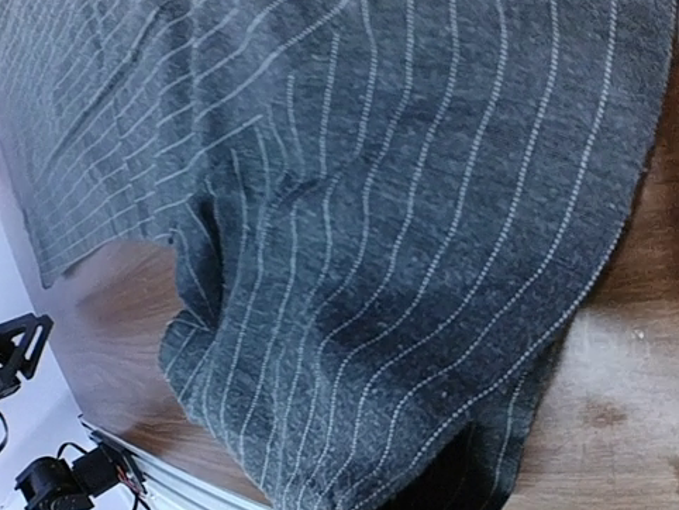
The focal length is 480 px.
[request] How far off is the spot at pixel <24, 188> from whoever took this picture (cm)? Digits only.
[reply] 43.1
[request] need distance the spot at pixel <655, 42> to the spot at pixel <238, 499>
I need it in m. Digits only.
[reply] 0.354
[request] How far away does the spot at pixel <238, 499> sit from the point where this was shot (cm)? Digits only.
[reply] 31.4
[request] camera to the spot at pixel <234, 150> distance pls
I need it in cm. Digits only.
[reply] 16.5
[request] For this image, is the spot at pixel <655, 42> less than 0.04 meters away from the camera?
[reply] no
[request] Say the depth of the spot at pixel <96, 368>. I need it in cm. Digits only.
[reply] 47.6
